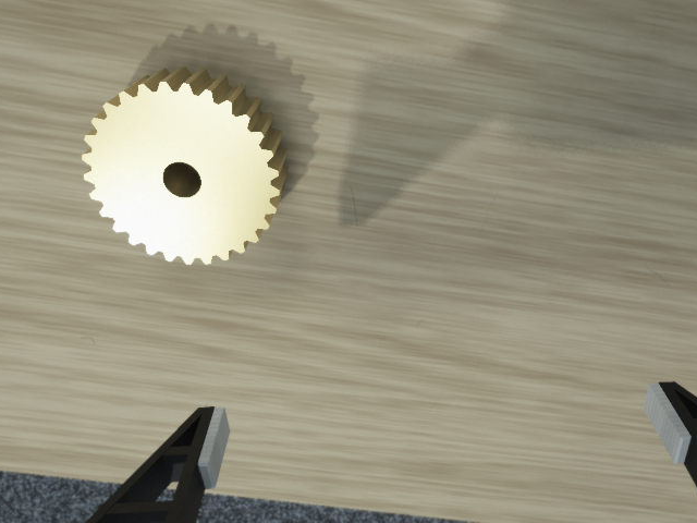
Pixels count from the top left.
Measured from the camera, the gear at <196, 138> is 0.155 metres away.
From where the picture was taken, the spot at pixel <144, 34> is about 0.160 metres away.
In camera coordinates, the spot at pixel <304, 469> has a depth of 0.235 metres.
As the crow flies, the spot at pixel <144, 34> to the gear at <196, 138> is 0.031 metres.
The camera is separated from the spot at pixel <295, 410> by 0.221 metres.
